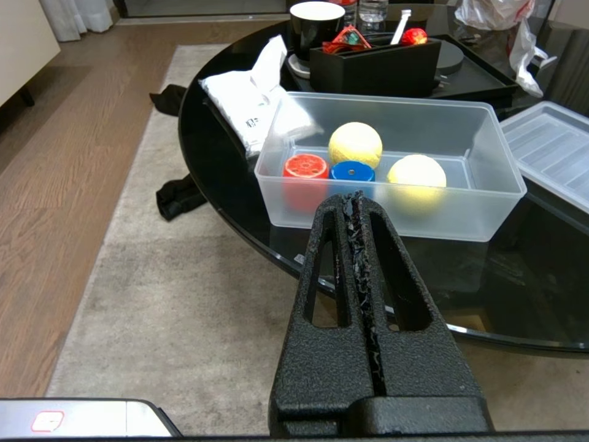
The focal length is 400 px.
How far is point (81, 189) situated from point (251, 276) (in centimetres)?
59.6

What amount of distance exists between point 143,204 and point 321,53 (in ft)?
2.31

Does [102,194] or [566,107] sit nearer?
[566,107]

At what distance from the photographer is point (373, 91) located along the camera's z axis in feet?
1.89

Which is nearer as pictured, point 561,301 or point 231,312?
point 561,301

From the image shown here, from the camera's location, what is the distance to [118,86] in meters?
1.61

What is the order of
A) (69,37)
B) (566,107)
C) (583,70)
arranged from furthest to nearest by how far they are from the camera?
(69,37), (583,70), (566,107)

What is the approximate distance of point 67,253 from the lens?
97.5 centimetres

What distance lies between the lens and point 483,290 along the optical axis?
370mm

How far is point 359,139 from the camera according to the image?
1.494 feet

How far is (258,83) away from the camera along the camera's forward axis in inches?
20.37

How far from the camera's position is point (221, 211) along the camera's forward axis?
0.46m

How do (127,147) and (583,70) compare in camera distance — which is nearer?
(583,70)

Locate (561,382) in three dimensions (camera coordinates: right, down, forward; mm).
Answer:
(490, 296, 707)

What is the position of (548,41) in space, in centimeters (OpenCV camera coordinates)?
(50.8, -35.9, 77.4)

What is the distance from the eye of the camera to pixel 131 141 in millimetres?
1314

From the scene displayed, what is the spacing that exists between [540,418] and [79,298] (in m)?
0.93

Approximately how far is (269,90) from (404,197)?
0.841 ft

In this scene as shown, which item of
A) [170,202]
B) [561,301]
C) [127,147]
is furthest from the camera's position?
[127,147]

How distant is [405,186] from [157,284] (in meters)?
0.69

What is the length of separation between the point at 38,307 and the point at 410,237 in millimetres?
819

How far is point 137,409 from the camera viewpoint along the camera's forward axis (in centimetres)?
46.9

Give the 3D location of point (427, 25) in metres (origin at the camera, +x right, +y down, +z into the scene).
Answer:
(0.293, -0.429, 0.863)
